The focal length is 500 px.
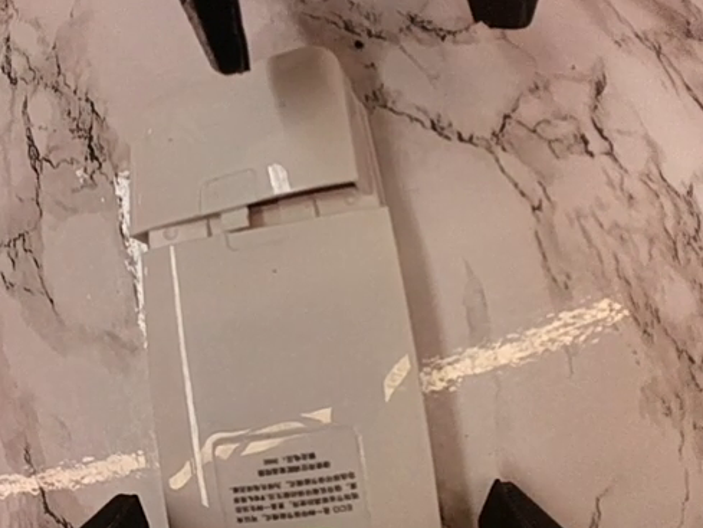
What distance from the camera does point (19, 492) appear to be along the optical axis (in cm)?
10.4

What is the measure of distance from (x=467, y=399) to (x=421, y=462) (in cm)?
2.4

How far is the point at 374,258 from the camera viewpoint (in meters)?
0.10

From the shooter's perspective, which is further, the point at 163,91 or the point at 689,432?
the point at 163,91

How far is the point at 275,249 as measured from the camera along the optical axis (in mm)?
99

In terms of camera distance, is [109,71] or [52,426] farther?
[109,71]

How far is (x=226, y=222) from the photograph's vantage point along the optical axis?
0.330 ft

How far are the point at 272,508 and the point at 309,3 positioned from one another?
0.13 meters

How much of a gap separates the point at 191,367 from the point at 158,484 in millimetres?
36

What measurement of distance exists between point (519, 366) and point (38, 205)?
0.14m

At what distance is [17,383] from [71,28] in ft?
0.40

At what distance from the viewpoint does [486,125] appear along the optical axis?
0.398ft

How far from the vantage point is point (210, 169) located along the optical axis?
0.10 meters

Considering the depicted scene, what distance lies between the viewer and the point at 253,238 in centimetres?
10.0

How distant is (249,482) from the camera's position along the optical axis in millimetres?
87

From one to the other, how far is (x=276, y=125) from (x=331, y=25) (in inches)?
1.99

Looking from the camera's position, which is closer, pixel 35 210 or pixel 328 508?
pixel 328 508

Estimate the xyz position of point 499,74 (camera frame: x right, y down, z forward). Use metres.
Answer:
(0.041, -0.051, 0.125)

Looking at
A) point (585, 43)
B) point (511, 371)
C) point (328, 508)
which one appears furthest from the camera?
point (585, 43)

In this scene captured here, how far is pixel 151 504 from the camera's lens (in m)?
0.10

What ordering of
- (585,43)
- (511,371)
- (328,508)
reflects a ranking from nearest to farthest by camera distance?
(328,508)
(511,371)
(585,43)

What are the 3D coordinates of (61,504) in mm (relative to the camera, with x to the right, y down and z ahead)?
(-74, 63, 103)

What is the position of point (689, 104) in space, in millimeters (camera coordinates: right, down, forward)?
(102, -47, 121)
